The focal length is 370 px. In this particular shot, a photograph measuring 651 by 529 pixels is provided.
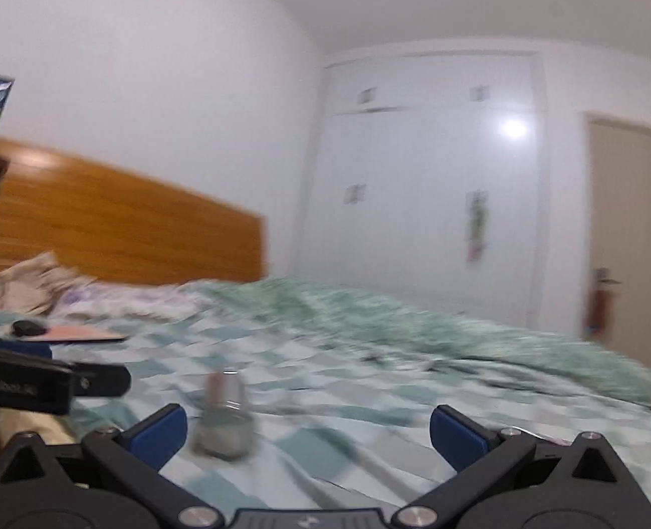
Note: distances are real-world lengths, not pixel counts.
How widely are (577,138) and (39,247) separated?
114.82 inches

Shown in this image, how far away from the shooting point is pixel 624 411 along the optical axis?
67.6 cm

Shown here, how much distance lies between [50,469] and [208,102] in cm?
222.7

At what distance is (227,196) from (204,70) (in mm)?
797

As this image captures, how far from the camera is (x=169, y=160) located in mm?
1775

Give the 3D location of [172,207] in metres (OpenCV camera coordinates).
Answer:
(-0.750, -0.298, 1.727)

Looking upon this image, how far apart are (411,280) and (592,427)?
1792mm

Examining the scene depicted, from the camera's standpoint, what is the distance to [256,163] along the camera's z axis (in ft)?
7.738

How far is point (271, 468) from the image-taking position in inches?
12.97

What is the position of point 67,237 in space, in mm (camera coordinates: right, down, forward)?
(-1009, -142, 1217)

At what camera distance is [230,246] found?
2.123m

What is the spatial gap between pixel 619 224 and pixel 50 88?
302.6 cm

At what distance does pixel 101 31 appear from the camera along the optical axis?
1.289 m

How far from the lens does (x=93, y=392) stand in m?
0.153

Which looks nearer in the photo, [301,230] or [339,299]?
[339,299]

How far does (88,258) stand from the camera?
1309 mm

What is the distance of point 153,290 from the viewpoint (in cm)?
129.8

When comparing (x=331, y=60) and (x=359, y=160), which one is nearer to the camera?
(x=359, y=160)

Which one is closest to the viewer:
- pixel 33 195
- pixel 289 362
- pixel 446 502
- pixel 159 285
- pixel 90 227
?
pixel 446 502

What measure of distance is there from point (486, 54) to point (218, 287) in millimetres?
2479

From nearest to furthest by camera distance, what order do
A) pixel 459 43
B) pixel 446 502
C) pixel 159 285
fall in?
pixel 446 502
pixel 159 285
pixel 459 43

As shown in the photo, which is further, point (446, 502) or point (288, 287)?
point (288, 287)

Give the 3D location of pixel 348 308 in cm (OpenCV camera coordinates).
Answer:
(8.4, 16.1, 137.6)
